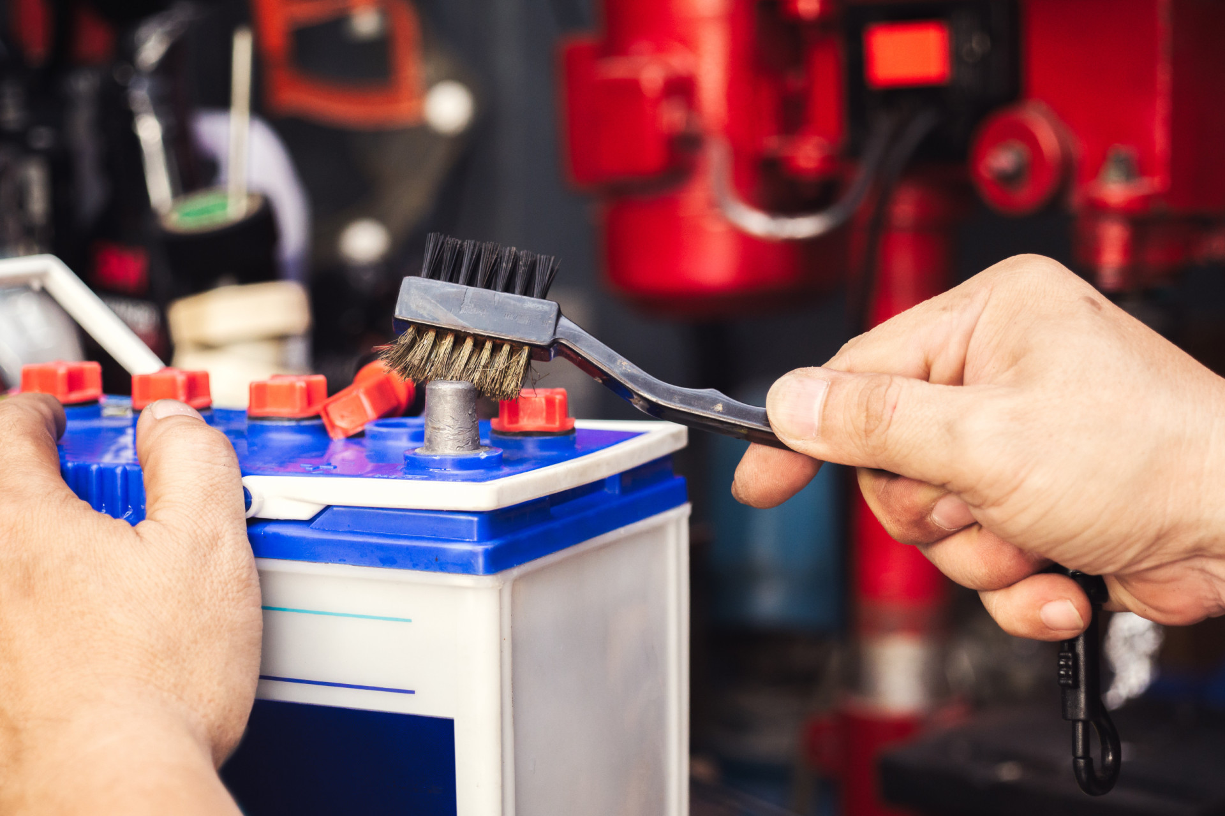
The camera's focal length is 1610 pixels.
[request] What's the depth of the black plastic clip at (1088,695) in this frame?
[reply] about 50.7 centimetres
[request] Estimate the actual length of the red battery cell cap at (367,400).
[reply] about 3.2 centimetres
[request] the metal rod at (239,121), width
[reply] about 1.1 centimetres
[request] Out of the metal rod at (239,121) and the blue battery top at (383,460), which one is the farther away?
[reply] the metal rod
